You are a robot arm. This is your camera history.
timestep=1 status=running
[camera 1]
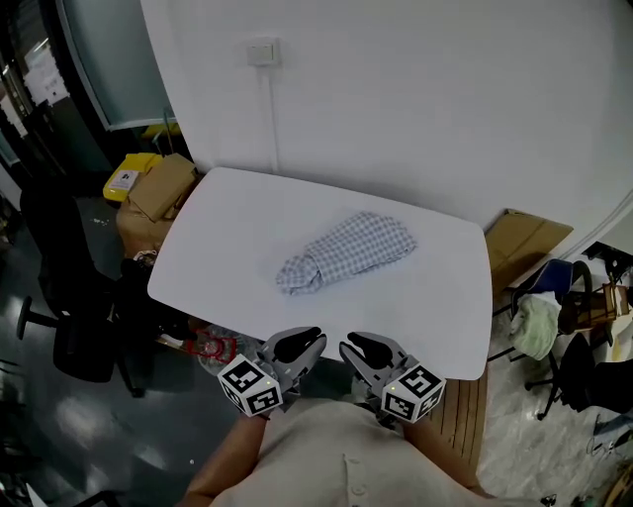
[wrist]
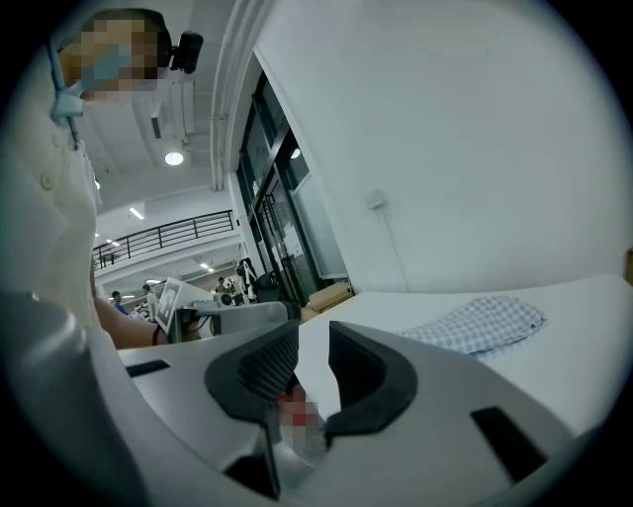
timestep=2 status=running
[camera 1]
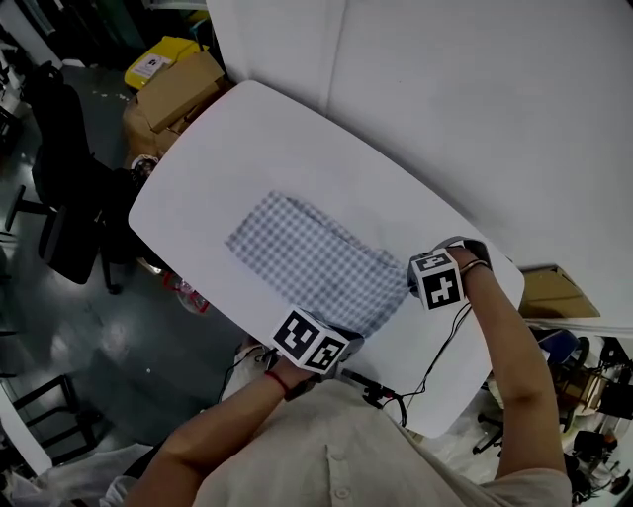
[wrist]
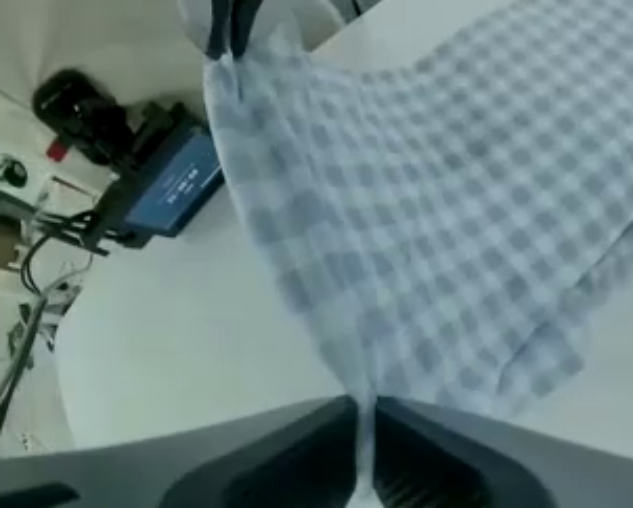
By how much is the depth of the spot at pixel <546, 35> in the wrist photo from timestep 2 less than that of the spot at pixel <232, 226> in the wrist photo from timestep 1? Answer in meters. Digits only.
4.34

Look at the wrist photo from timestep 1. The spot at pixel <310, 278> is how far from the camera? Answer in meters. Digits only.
2.14

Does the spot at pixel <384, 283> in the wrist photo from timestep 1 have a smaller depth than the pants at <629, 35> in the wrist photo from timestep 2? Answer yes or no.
no

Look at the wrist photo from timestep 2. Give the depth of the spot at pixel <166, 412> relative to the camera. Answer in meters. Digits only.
0.29

